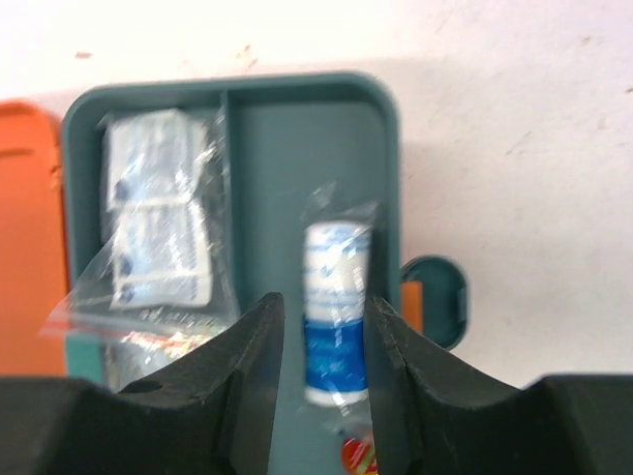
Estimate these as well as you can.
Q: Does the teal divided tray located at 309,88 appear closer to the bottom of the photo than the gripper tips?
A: no
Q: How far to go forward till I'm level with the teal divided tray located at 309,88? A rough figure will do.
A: roughly 0.10 metres
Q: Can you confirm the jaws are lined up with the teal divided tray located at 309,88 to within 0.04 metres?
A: yes
